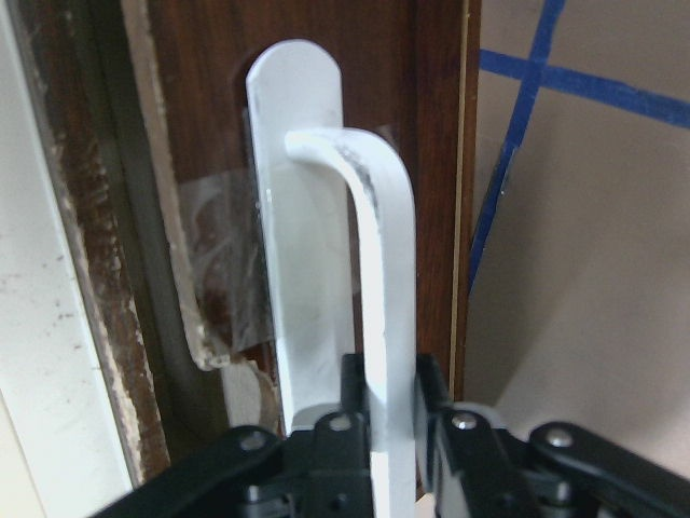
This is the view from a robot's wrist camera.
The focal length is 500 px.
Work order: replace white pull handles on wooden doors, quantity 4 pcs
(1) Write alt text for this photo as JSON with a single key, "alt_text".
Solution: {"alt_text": "A black gripper reaching around a white handle mounted on dark brown wood, with strips of blue tape on a surface to the right."}
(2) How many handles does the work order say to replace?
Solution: 4 pcs
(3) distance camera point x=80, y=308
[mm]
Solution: 158
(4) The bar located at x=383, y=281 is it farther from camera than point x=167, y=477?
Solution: Yes
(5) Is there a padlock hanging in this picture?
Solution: No, there is no padlock in view.
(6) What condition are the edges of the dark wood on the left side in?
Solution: The edges are worn and chipped.
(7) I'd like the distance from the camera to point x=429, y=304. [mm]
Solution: 284
